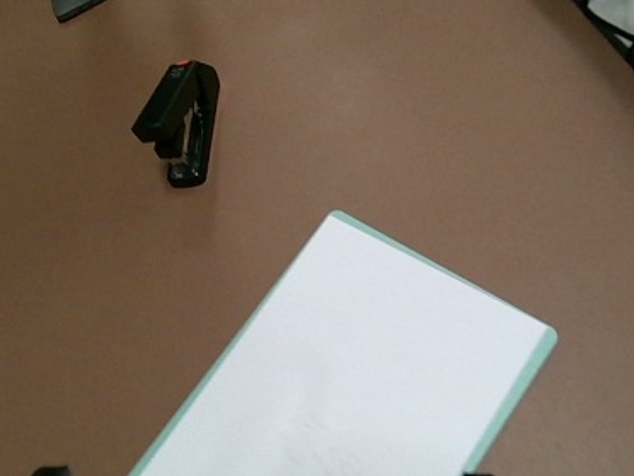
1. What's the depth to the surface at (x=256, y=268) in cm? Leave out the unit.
59.7
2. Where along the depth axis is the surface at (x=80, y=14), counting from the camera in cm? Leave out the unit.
84.6
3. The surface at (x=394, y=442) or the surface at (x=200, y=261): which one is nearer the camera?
surface at (x=394, y=442)
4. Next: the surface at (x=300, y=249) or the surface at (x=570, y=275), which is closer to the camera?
surface at (x=570, y=275)
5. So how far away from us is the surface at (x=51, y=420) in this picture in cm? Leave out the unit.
58.4
